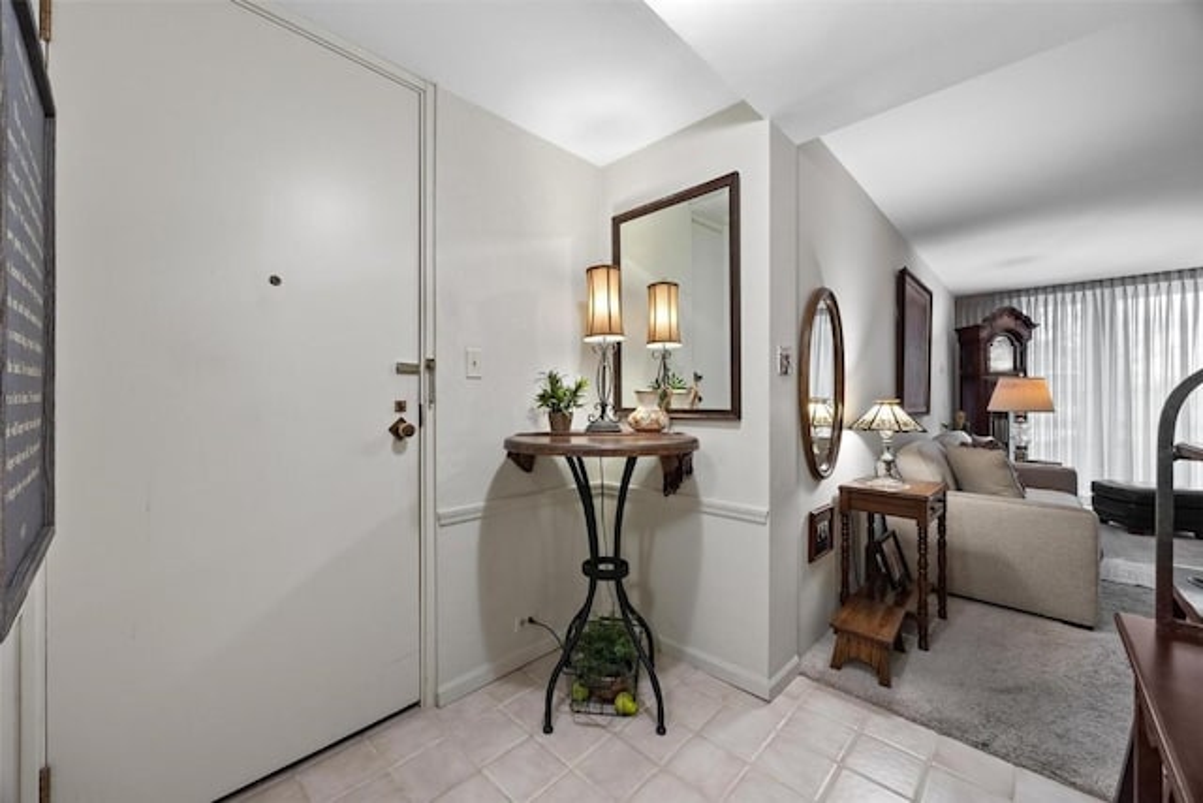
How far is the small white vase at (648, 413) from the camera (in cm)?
195.5
